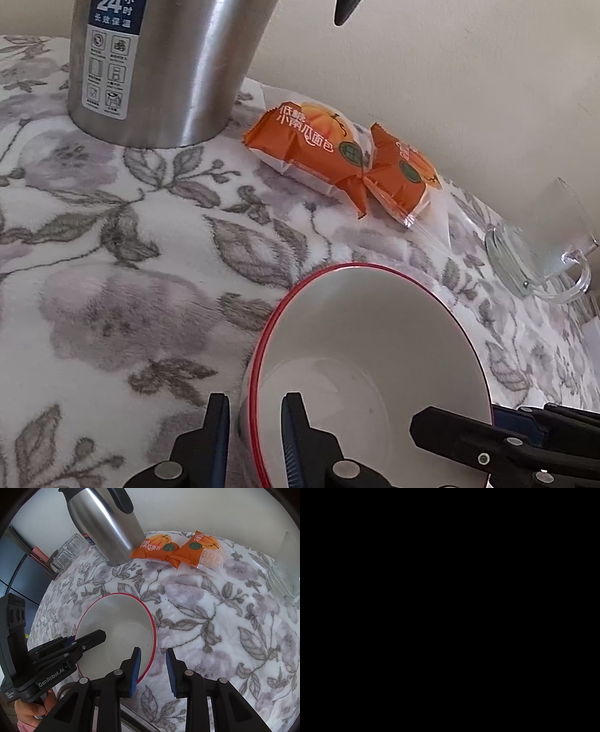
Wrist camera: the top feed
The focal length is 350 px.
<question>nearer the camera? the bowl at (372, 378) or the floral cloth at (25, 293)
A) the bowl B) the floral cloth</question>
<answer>B) the floral cloth</answer>
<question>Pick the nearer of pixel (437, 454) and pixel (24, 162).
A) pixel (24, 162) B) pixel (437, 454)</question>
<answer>B) pixel (437, 454)</answer>
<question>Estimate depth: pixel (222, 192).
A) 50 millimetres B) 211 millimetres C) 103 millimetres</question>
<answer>B) 211 millimetres</answer>
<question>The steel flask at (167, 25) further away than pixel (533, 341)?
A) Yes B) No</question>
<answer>B) No</answer>
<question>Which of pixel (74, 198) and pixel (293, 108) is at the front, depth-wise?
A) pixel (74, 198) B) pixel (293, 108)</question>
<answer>A) pixel (74, 198)</answer>
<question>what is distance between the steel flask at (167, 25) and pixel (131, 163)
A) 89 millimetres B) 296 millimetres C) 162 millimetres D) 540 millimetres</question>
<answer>A) 89 millimetres</answer>
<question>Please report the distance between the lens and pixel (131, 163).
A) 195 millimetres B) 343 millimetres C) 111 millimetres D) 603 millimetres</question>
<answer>A) 195 millimetres</answer>
